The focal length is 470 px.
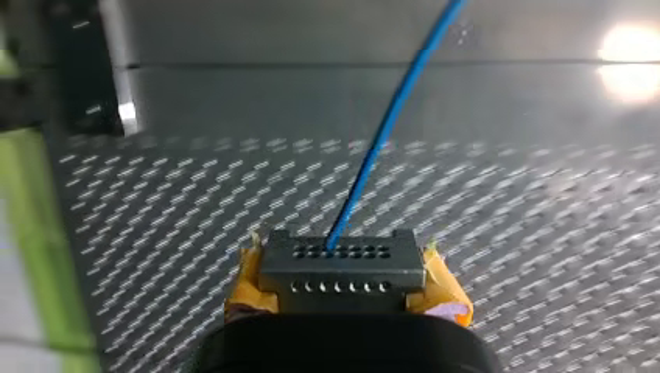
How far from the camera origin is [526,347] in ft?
1.165

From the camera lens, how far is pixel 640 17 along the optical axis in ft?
0.890

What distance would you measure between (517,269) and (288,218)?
6.70 inches

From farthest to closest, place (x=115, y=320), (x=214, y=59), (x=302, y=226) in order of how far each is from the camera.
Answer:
(x=115, y=320), (x=302, y=226), (x=214, y=59)

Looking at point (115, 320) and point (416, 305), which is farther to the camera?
point (115, 320)

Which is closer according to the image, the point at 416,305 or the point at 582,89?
the point at 416,305

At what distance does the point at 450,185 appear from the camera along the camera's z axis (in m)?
0.324

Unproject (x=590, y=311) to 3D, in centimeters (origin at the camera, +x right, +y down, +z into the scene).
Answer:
(18.5, 8.0, 33.6)

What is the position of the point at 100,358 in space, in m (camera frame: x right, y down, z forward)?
(-0.215, 0.148, 0.437)

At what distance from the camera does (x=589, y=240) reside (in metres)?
0.320

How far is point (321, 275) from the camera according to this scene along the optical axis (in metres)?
0.116

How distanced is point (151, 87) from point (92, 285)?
0.616 ft

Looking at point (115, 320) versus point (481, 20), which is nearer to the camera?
point (481, 20)

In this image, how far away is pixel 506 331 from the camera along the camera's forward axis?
354 millimetres

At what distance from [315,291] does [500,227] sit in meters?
0.242

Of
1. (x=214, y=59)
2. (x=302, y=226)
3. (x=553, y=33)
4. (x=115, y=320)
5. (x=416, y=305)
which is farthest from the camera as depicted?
(x=115, y=320)

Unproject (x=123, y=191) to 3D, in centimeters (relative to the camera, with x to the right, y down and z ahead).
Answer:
(-16.5, -0.6, 37.2)

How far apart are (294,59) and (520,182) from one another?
0.565 ft

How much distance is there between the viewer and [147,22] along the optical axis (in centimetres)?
32.3

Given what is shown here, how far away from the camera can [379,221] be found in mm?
342

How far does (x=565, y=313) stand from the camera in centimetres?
34.0

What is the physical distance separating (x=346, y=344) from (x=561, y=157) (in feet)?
0.901

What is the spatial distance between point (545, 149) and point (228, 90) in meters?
0.217
